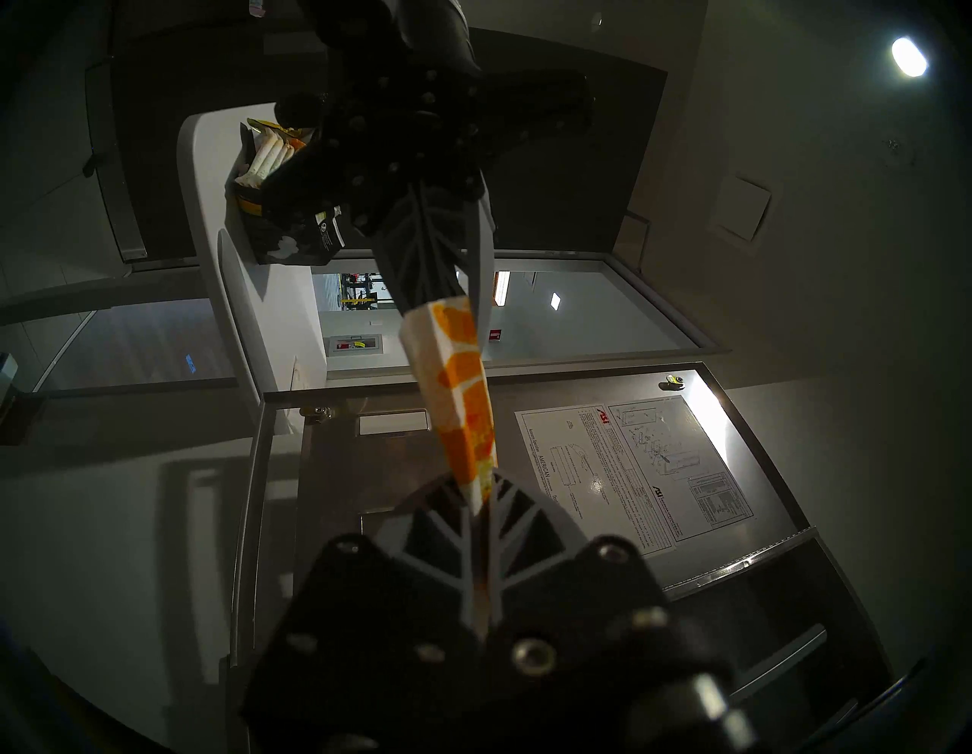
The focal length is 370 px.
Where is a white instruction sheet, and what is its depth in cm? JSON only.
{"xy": [636, 472], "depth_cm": 44.8}
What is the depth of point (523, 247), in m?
1.876
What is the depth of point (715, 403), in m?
0.546
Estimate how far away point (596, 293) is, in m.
2.363
